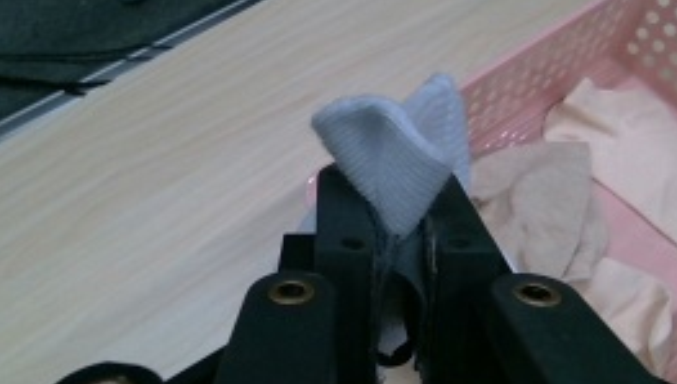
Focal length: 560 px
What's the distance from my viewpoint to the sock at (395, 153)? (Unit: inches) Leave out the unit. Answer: 3.7
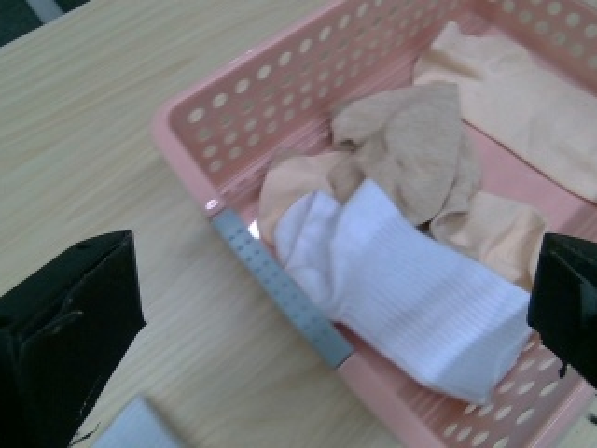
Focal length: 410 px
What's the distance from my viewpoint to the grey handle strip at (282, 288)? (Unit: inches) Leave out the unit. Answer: 6.4
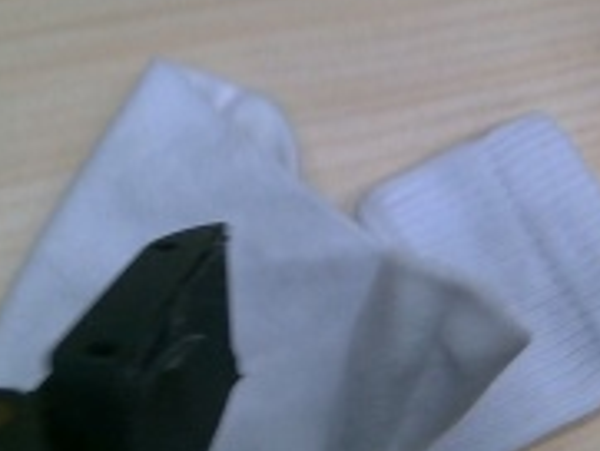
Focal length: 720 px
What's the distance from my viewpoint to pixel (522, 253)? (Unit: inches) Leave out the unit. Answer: 6.9
